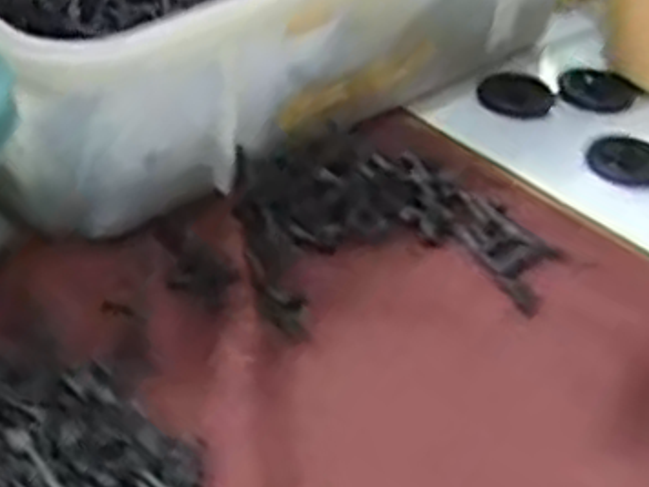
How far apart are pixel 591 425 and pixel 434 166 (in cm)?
15.2

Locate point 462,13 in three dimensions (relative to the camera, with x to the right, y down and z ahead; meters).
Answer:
(0.066, -0.110, 0.555)

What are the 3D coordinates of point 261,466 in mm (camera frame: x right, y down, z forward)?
(-20, 71, 366)

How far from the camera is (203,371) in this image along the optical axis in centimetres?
40.2

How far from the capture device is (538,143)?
568 mm

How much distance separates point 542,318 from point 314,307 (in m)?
0.088

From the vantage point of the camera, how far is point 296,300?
43.5cm

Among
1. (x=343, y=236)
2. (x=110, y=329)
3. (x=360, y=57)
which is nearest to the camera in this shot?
(x=110, y=329)

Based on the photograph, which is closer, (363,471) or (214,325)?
(363,471)

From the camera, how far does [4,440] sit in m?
0.349

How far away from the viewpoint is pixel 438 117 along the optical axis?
1.879 feet

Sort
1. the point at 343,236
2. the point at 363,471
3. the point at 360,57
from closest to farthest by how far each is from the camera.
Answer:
1. the point at 363,471
2. the point at 343,236
3. the point at 360,57

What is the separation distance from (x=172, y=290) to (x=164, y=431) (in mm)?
75

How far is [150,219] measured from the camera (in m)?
0.469

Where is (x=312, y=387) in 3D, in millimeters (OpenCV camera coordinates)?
(-4, 50, 403)

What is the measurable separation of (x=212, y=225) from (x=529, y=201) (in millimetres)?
140

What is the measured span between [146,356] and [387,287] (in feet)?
0.338

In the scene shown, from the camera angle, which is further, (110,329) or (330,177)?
(330,177)

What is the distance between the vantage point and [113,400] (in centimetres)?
38.6

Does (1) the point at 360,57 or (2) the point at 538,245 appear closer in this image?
(2) the point at 538,245

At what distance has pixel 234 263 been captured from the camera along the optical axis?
447 mm

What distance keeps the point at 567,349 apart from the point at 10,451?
0.686ft

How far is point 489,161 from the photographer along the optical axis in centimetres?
53.4
